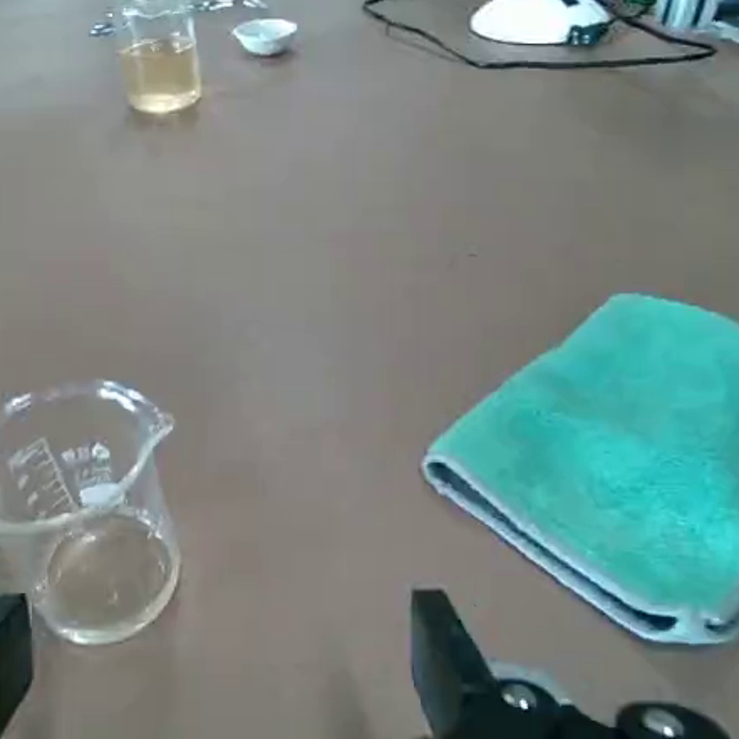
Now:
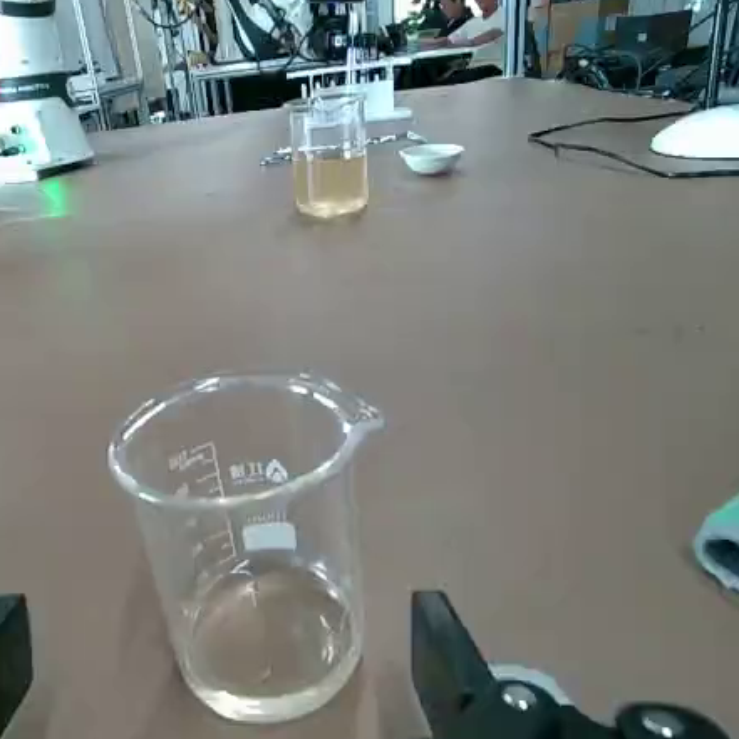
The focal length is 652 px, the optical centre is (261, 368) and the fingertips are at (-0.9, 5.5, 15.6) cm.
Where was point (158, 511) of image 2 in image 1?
[6, 535]
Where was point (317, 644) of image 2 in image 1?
[146, 575]
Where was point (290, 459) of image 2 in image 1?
[111, 441]
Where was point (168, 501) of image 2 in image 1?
[12, 528]
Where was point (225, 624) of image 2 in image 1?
[73, 572]
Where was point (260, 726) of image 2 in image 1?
[107, 645]
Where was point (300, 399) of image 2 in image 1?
[109, 404]
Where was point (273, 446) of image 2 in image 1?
[95, 434]
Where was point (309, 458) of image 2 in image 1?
[124, 442]
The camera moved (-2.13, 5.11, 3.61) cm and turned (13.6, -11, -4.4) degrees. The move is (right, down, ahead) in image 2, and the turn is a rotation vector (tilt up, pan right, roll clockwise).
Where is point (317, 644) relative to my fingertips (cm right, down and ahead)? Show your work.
Same point in image 1: (146, 575)
Lens distortion: small
With the camera's turn undone = (146, 575) rotated by (-13.6, 11, 4.4) degrees = (244, 751)
Parallax in y = 751 - 644 = 107 px
Pixels from centre = 751 - 368 = 383 px
Depth = (focal length · move down - pixels from centre · move ahead) / parallax = (652 · 5.11 - 383 · 3.61) / 107 = (3331.72 - 1382.63) / 107 = 1949.09 / 107 = 18.2 cm
Right of the camera = (x - centre x) · depth / focal length = (317 - 261) · 18.2 / 652 = 1.6 cm
Down from the camera = (y - centre y) · depth / focal length = (644 - 368) · 18.2 / 652 = 7.7 cm
From the fingertips = (right, down, depth) - fingertips = (1.6, 7.7, 18.2) - (-0.9, 5.5, 15.6) = (2.5, 2.2, 2.6) cm
Between the fingers? no
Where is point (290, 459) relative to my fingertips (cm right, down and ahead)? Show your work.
Same point in image 1: (111, 441)
Lens distortion: small
With the camera's turn undone = (111, 441) rotated by (-13.6, 11, 4.4) degrees = (223, 594)
Parallax in y = 594 - 459 = 135 px
Pixels from centre = 594 - 368 = 226 px
Depth = (focal length · move down - pixels from centre · move ahead) / parallax = (652 · 5.11 - 226 · 3.61) / 135 = (3331.72 - 815.86) / 135 = 2515.86 / 135 = 18.6 cm
Right of the camera = (x - centre x) · depth / focal length = (290 - 261) · 18.6 / 652 = 0.8 cm
Down from the camera = (y - centre y) · depth / focal length = (459 - 368) · 18.6 / 652 = 2.6 cm
From the fingertips = (right, down, depth) - fingertips = (0.8, 2.6, 18.6) - (-0.9, 5.5, 15.6) = (1.7, -2.9, 3.0) cm
Between the fingers? no
